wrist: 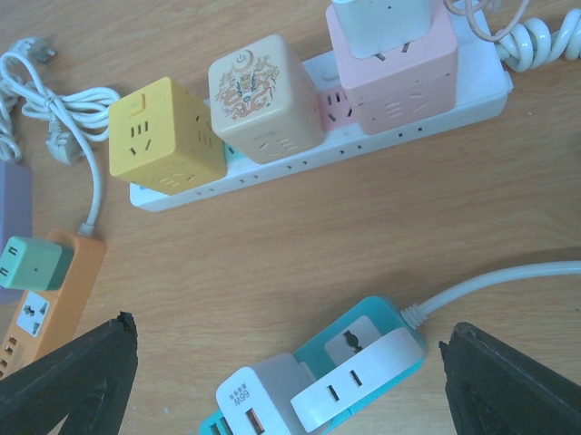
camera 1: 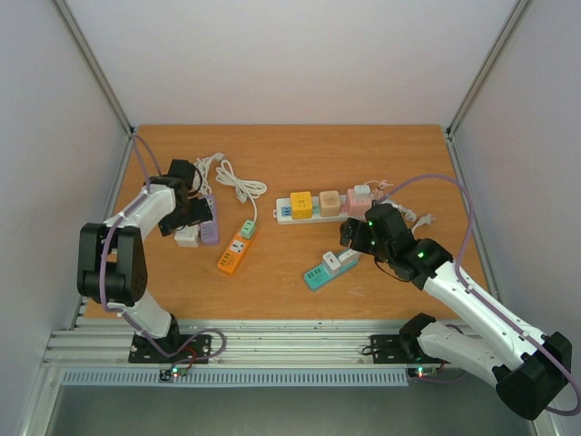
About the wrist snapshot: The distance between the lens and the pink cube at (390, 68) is eighteen centimetres.
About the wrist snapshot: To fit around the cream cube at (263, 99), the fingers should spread seven centimetres.
